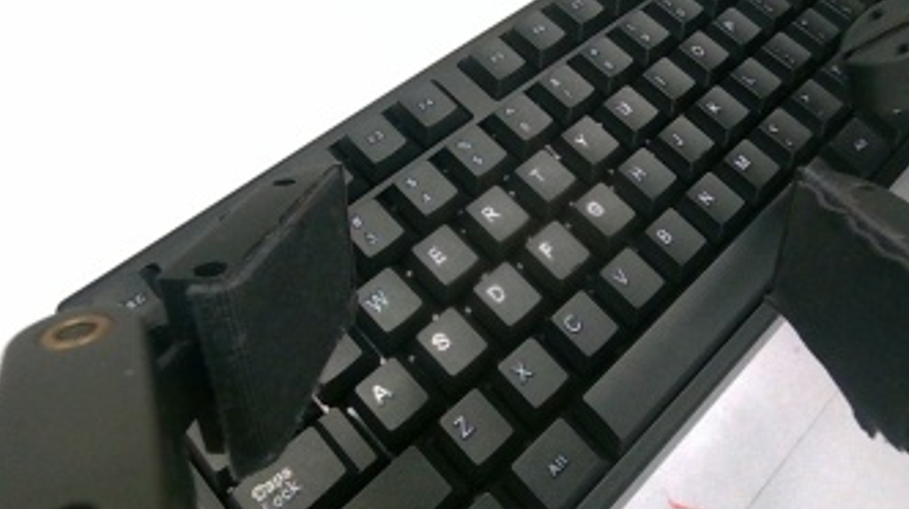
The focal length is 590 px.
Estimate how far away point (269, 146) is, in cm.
18.9
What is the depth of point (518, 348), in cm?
14.9
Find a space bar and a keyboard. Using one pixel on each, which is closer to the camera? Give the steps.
Space bar: pixel (625, 400), depth ≈ 14.7 cm
Keyboard: pixel (570, 165), depth ≈ 17.8 cm
Depths: 14.7 < 17.8
Closer to the camera: space bar
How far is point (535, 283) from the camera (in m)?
0.16
